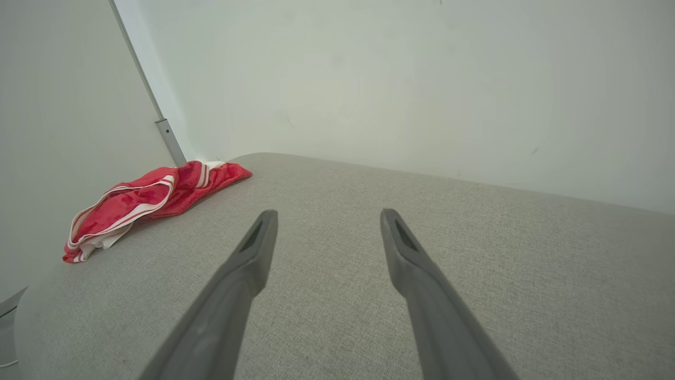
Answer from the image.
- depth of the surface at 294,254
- 27.7 cm
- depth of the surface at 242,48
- 68.0 cm
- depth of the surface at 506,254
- 24.0 cm
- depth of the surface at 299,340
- 19.9 cm
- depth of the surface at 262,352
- 19.6 cm
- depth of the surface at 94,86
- 76.4 cm
